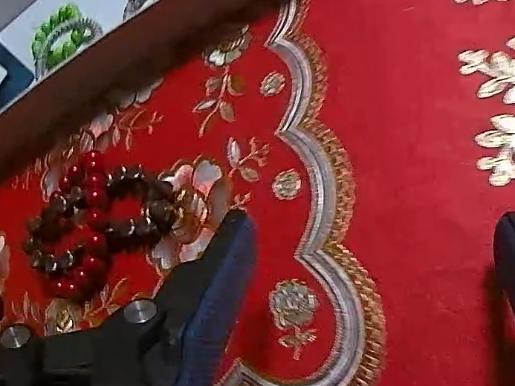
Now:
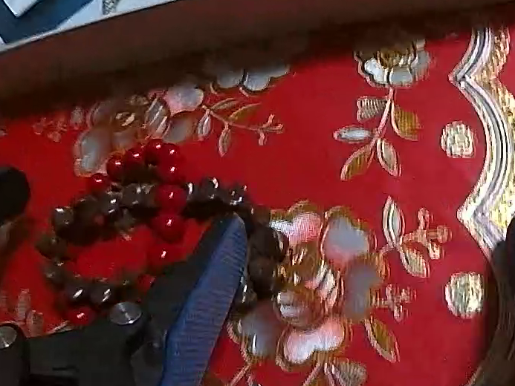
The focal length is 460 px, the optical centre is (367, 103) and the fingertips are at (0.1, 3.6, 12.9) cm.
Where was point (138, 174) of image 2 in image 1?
[78, 180]
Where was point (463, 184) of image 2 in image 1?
[277, 111]
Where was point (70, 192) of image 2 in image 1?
[39, 210]
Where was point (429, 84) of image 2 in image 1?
[251, 53]
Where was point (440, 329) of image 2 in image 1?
[273, 213]
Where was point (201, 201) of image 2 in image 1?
[117, 182]
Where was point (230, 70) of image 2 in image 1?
[126, 94]
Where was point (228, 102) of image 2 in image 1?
[128, 116]
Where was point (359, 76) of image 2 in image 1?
[205, 66]
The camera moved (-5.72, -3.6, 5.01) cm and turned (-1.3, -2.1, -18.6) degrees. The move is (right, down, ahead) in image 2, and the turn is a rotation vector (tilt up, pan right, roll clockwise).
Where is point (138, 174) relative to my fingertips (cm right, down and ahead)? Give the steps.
Match in image 1: (78, 180)
Lens distortion: too large to triangulate
Estimated depth: about 14.1 cm
Right of the camera: about -7.8 cm
Down from the camera: about 2.4 cm
Offset = (right, down, depth) - fingertips = (-7.8, 2.4, 14.1) - (0.1, 3.6, 12.9) = (-7.9, -1.2, 1.2) cm
Would the fingertips close on that exact spot? no
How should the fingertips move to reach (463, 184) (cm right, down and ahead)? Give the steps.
Match in image 1: (277, 111)
Lens distortion: small
Without the rotation = (277, 111) rotated by (1.3, 2.1, 18.6) degrees = (298, 74)
Parallax in x = 298 - 463 = -165 px
Pixels from centre = 298 - 367 = -69 px
Depth = (focal length * move right - pixels from centre * move ahead) / parallax = (460 * (-5.72) - (-69) * 5.01) / (-165) = (-2631.2 - (-345.69)) / (-165) = -2285.51 / (-165) = 13.9 cm
Right of the camera = (x - centre x) * depth / focal length = (463 - 367) * 13.9 / 460 = 2.9 cm
Down from the camera = (y - centre y) * depth / focal length = (184 - 103) * 13.9 / 460 = 2.4 cm
Offset = (right, down, depth) - fingertips = (2.9, 2.4, 13.9) - (0.1, 3.6, 12.9) = (2.8, -1.2, 1.0) cm
Would the fingertips close on that exact spot? maybe
